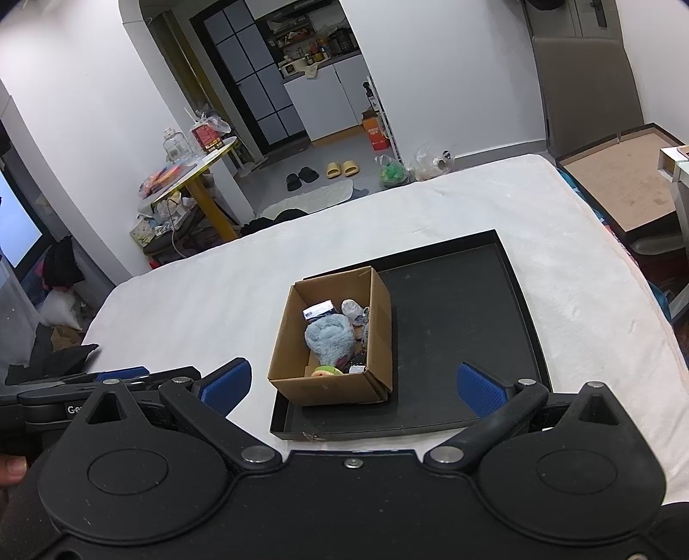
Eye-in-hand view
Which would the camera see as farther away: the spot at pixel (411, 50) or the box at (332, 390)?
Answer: It's the spot at pixel (411, 50).
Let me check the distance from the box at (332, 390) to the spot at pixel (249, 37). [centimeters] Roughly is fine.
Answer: Roughly 351cm.
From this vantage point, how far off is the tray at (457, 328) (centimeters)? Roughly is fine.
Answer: Around 49cm.
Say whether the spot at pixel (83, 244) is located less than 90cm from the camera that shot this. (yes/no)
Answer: No
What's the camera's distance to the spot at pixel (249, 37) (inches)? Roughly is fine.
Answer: It's roughly 97in from the lens.
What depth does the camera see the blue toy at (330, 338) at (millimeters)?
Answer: It's about 481mm away.
